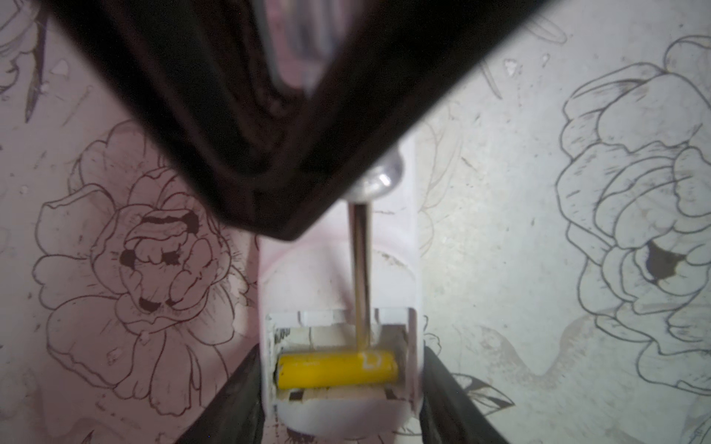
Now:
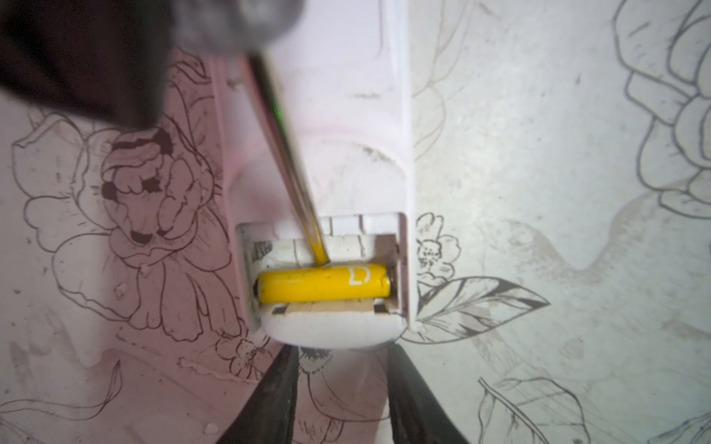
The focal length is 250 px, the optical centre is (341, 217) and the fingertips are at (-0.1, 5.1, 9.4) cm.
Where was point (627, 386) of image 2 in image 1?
out of view
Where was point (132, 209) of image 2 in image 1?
[146, 278]
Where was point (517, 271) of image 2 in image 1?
[487, 371]
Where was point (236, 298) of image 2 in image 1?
[231, 375]
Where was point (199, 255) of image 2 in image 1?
[203, 328]
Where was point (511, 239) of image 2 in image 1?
[483, 342]
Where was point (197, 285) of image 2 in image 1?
[195, 358]
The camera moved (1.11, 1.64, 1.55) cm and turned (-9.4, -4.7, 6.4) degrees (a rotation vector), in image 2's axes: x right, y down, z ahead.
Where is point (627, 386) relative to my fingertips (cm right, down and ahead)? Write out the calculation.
Match in image 1: out of view, so can't triangulate
Depth by eye ≈ 9.1 cm
Right of the camera ≈ 10.5 cm
Down from the camera ≈ 5.8 cm
Offset = (right, down, depth) - fingertips = (10.5, 5.8, 9.1) - (-0.1, 5.1, 9.4) = (10.6, 0.7, -0.3) cm
Between the fingers? no
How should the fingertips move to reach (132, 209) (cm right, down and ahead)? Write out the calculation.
Match in image 1: (146, 278)
Lens distortion: small
Without the rotation = (146, 278) rotated by (9.4, 4.7, -6.4) degrees = (187, 252)
Parallax in x = 187 - 132 = 55 px
Pixels from centre = 187 - 341 = -154 px
Depth = (focal length * move right - pixels from centre * move ahead) / parallax = (250 * 1.11 - (-154) * 1.55) / 55 = (277.5 - (-238.7)) / 55 = 516.2 / 55 = 9.4 cm
Right of the camera = (x - centre x) * depth / focal length = (132 - 341) * 9.4 / 250 = -7.9 cm
Down from the camera = (y - centre y) * depth / focal length = (209 - 217) * 9.4 / 250 = -0.3 cm
Offset = (right, down, depth) - fingertips = (-7.9, -0.3, 9.4) - (-0.1, 5.1, 9.4) = (-7.8, -5.4, 0.0) cm
Between the fingers? no
